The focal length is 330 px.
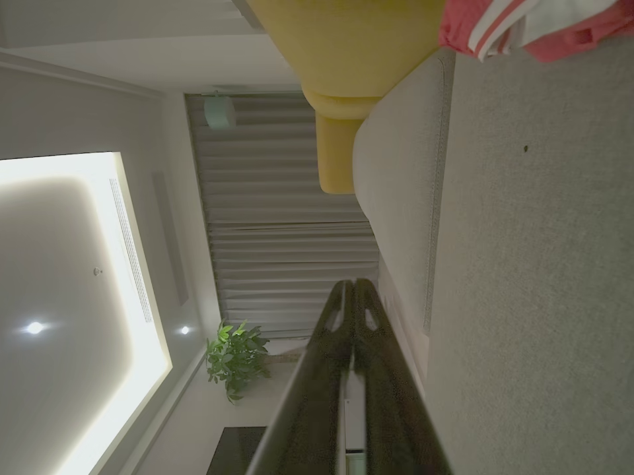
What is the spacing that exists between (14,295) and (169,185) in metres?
1.894

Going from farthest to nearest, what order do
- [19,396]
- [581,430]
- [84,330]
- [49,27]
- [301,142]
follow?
[301,142]
[84,330]
[19,396]
[49,27]
[581,430]

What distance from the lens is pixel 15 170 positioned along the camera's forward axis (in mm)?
2054

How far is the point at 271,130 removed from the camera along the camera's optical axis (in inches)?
140.72

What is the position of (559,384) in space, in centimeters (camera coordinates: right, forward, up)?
(13.0, 15.4, -7.9)

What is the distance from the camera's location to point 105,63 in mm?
2147

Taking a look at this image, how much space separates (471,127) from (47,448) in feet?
10.215

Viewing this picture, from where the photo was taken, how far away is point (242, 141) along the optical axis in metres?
3.619

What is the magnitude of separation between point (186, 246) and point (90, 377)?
65.15 inches

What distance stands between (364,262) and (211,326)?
210.7 centimetres

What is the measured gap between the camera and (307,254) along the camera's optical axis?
392.3cm

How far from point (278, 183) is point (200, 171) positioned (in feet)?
2.759

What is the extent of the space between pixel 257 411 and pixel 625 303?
3511mm

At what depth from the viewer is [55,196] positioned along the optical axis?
7.877 ft

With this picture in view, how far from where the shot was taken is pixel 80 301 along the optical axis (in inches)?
101.38

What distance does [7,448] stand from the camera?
1911 millimetres

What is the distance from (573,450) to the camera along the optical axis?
142 millimetres

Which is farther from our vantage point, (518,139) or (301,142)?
(301,142)

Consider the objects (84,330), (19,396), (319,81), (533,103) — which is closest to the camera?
(533,103)

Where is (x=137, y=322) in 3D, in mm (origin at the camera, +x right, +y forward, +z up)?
(-1700, 3197, -811)

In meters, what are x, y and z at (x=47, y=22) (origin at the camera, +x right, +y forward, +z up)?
(-1.284, 1.686, 1.028)

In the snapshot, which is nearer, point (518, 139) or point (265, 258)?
point (518, 139)

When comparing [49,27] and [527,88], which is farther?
[49,27]
